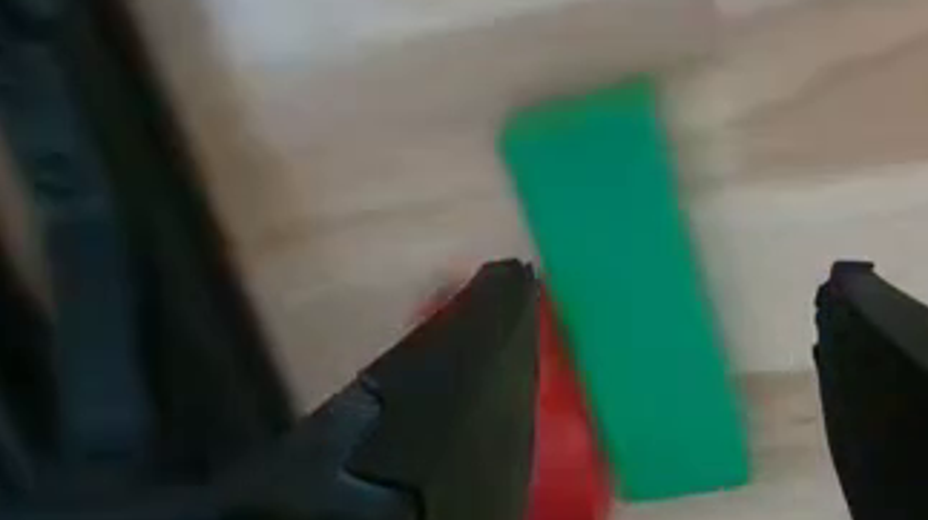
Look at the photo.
As viewed by the camera, the gripper fingers sit, relative to the red block at column 558, row 446, on the right.
Toward the red block at column 558, row 446, the green block at column 624, row 282 must move in the image in this vertical direction: down.
For horizontal centring in the image, the green block at column 624, row 282 has to move to the left.
